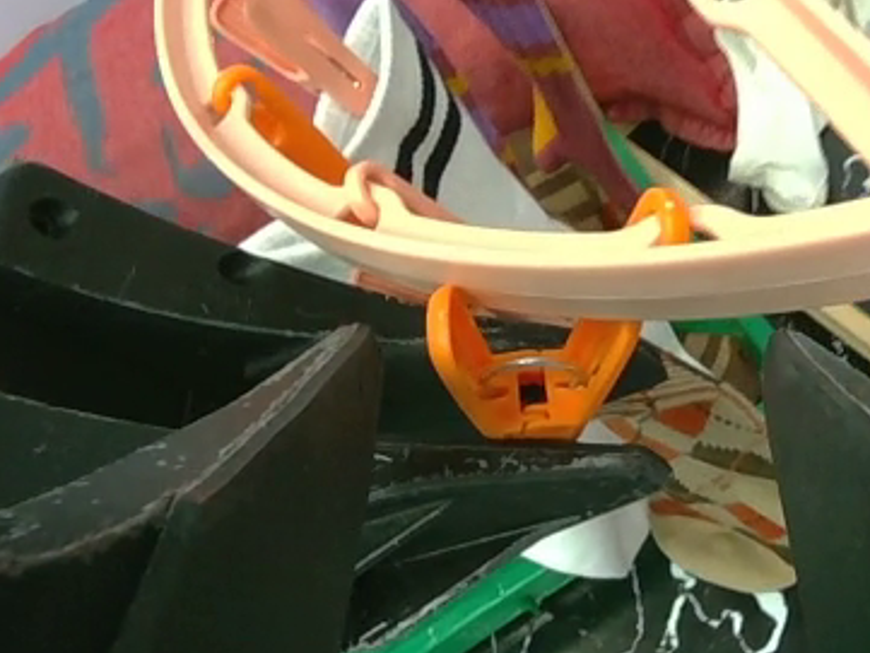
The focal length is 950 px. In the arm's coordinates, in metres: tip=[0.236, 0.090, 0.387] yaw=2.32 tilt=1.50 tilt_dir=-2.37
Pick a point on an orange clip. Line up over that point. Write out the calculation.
Orange clip: at (524, 391)
Going straight down, the gripper lands at: (607, 404)
Offset right in the picture ~ -0.015 m
Offset up in the picture ~ 0.004 m
Picture right, in the arm's axes = (cos(yaw), sin(yaw)) = (cos(2.32), sin(2.32)) = (-0.681, 0.732)
Picture up, in the arm's axes = (-sin(yaw), cos(yaw)) = (-0.732, -0.681)
Move = offset right * picture right + offset up * picture up = -0.015 * (-0.681, 0.732) + 0.004 * (-0.732, -0.681) = (0.007, -0.014) m
New position = tip + move = (0.236, 0.090) + (0.007, -0.014) = (0.243, 0.076) m
Distance to move = sqrt(0.007**2 + (-0.014)**2) = 0.016 m
Lined up before the move (within 0.02 m)? 0.016 < 0.02, so yes
